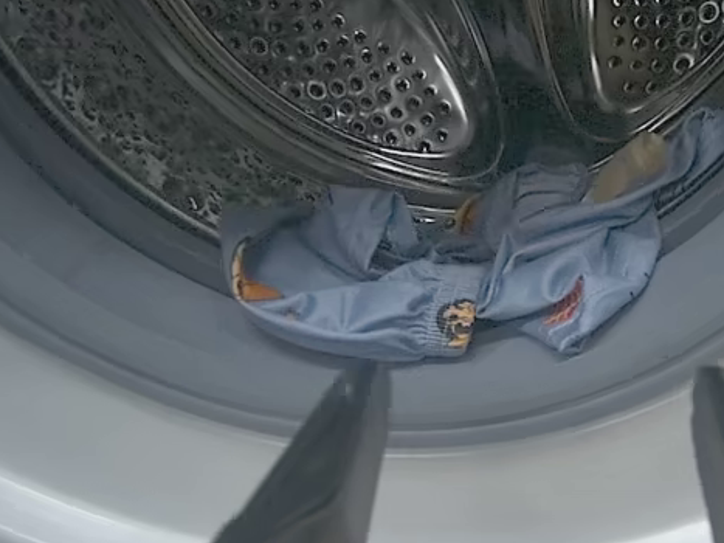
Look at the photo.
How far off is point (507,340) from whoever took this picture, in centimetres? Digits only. 27.6
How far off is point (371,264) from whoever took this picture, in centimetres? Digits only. 30.6
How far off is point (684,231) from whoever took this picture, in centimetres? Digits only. 24.3
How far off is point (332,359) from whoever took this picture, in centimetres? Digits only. 29.1
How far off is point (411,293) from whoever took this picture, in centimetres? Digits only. 28.7
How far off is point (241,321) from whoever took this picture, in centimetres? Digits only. 29.4
